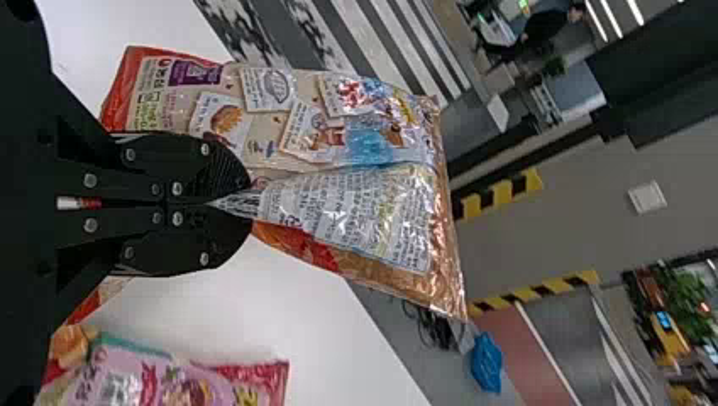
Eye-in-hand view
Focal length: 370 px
estimated 3D distance, the spot at (510, 208) to the spot at (549, 273): 42 cm
depth separation the spot at (510, 208) to the spot at (529, 384): 44 cm
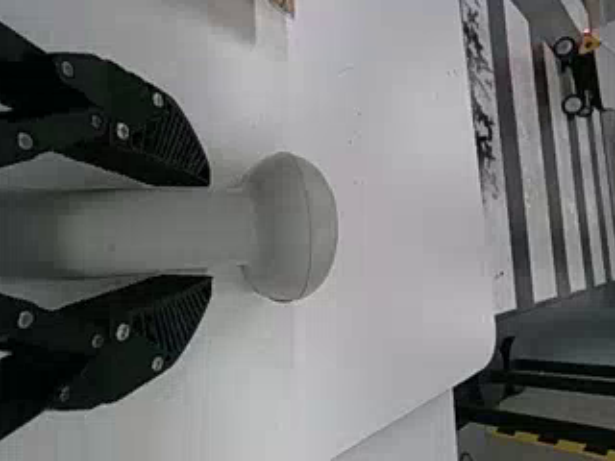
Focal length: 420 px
estimated 3D distance, the spot at (594, 64) to the spot at (517, 323): 273 cm
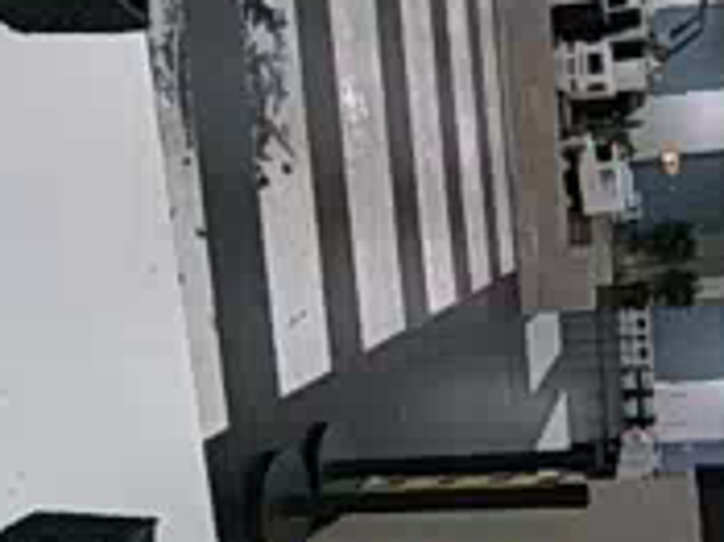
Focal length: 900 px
estimated 3D distance, the spot at (142, 424) to the spot at (527, 324): 644 cm
